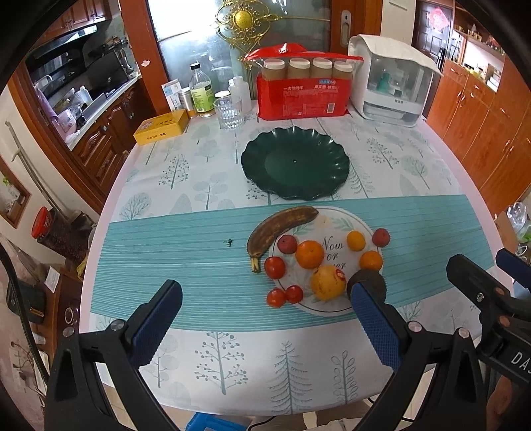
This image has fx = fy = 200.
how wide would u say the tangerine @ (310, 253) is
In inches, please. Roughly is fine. 2
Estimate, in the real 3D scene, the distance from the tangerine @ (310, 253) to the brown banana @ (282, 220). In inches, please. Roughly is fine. 3
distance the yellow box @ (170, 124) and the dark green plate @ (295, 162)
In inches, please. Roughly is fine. 16
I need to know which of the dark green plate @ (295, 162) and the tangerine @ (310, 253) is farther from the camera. dark green plate
